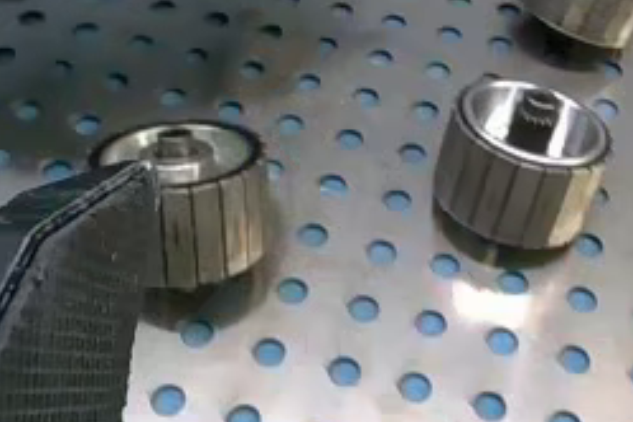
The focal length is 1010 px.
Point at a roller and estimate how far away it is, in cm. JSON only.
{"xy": [194, 199], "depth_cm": 19.0}
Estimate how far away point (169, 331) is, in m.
0.20
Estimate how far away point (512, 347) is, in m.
0.21
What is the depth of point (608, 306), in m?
0.22
